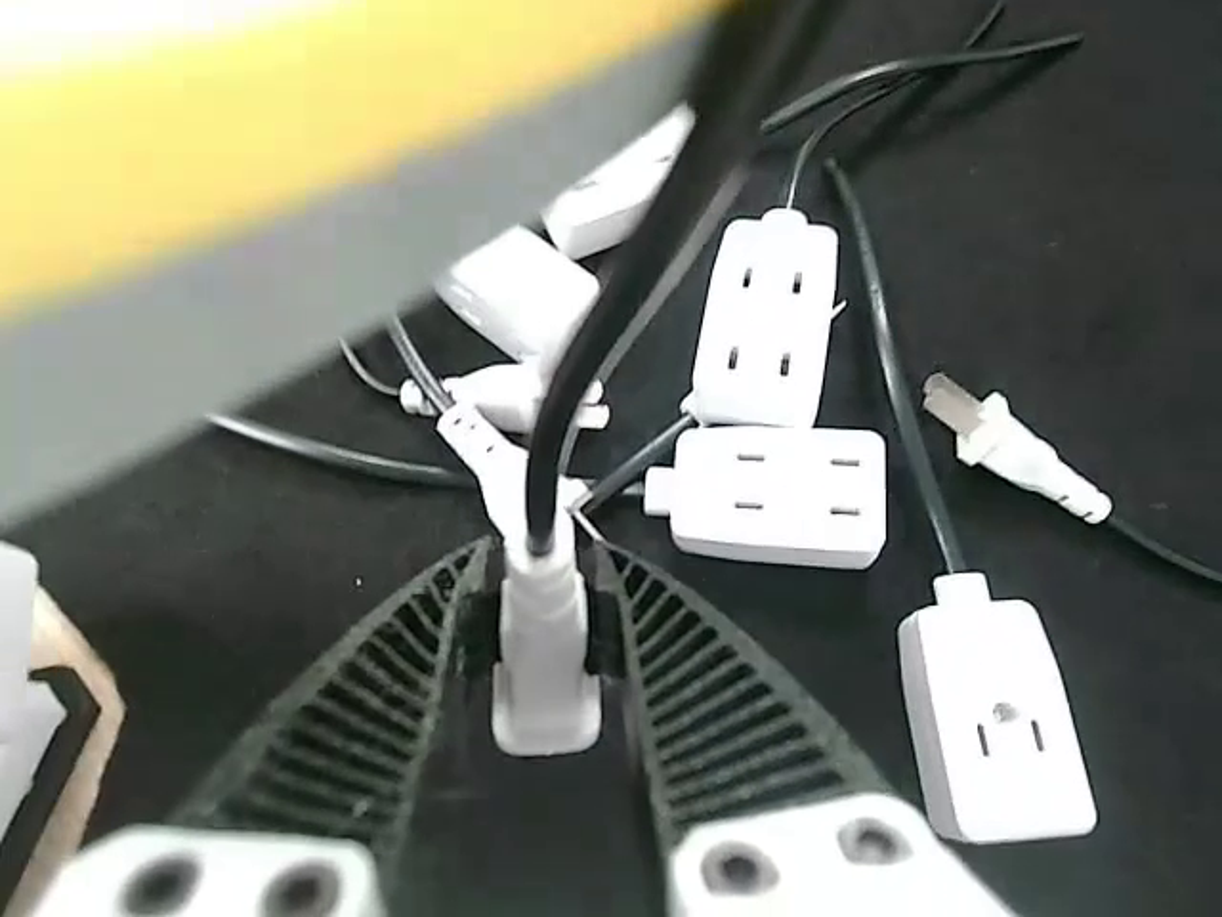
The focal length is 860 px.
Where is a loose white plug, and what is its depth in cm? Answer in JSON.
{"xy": [1012, 442], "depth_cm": 21.3}
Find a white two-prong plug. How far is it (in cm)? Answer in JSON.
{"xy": [541, 673], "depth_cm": 12.4}
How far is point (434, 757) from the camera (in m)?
0.091
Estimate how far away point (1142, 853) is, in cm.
19.6
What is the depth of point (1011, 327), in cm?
24.1
